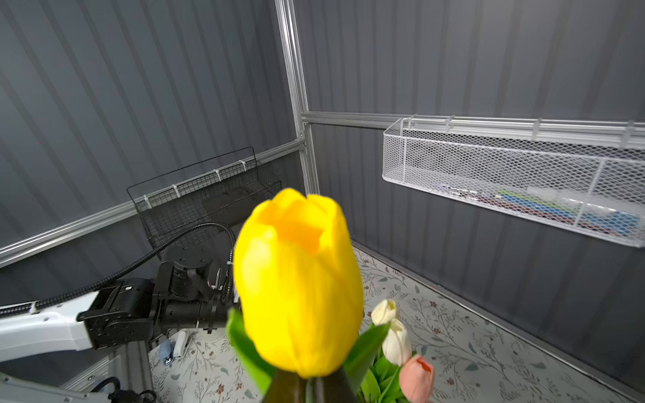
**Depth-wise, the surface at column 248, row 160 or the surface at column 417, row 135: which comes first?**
The surface at column 417, row 135

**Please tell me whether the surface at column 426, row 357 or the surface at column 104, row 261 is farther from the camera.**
The surface at column 104, row 261

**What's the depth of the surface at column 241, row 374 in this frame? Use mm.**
564 millimetres

